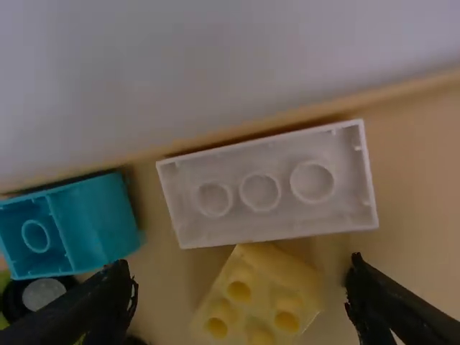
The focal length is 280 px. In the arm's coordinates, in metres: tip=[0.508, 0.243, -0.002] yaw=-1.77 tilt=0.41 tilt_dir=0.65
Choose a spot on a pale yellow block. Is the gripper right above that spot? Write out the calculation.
Pale yellow block: at (264, 298)
Where the gripper would land: (237, 276)
Gap right in the picture ~ 0.011 m
Gap up in the picture ~ -0.004 m
Picture right, in the arm's axes = (cos(yaw), sin(yaw)) = (cos(-1.77), sin(-1.77)) = (-0.198, -0.980)
Picture up, in the arm's axes = (-sin(yaw), cos(yaw)) = (0.980, -0.198)
Move = gap right * picture right + gap up * picture up = 0.011 * (-0.198, -0.980) + (-0.004) * (0.980, -0.198) = (-0.006, -0.010) m
Goal = tip + move = (0.508, 0.243) + (-0.006, -0.010) = (0.502, 0.233) m
Distance to move = sqrt((-0.006)**2 + (-0.010)**2) = 0.012 m
Lined up (within 0.02 m)? 0.012 < 0.02, so yes
